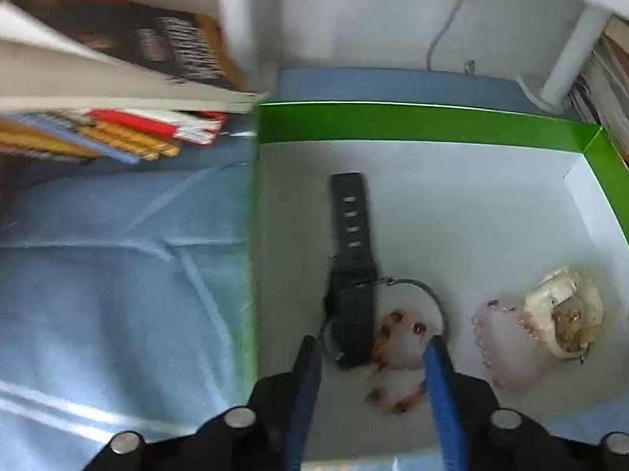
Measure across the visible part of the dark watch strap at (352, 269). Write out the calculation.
Real size ≈ 2.1 cm
Endpoints: (332, 269), (377, 271)
Size in pixels = √((377 − 332)² + (271 − 269)²) = 45 px
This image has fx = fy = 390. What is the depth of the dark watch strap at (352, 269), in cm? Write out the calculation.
Distance from the camera = focal length × real size / size in pixels = 390 × 2.1 / 45 = 18.2 cm
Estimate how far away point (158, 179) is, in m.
0.261
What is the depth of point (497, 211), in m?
0.298
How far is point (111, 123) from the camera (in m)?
0.232
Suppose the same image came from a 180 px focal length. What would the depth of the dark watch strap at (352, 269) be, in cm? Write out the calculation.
Distance from the camera = focal length × real size / size in pixels = 180 × 2.1 / 45 = 8.4 cm
